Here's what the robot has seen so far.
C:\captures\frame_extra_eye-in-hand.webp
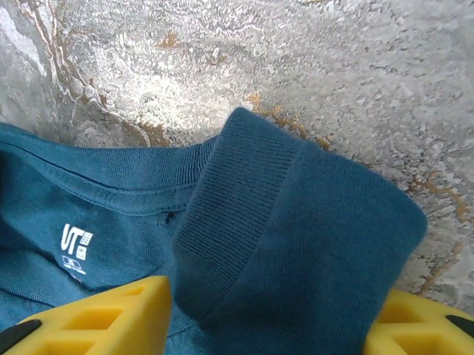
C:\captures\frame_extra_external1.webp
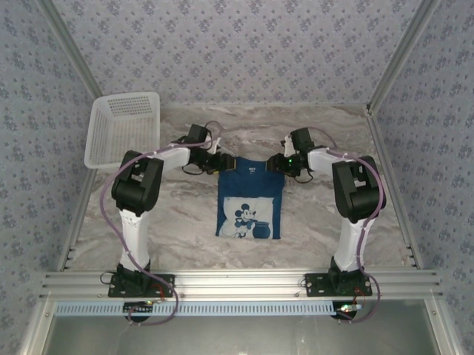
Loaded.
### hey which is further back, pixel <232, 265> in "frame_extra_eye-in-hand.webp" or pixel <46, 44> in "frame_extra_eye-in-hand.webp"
Pixel <46, 44> in "frame_extra_eye-in-hand.webp"

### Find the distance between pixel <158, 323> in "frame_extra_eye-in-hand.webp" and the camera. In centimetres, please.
8.1 cm

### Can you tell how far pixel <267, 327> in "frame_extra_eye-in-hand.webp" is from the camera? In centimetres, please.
7.6 cm

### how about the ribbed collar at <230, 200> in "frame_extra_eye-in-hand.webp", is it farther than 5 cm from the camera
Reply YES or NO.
YES

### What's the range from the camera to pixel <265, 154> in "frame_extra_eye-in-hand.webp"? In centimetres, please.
8.2 cm

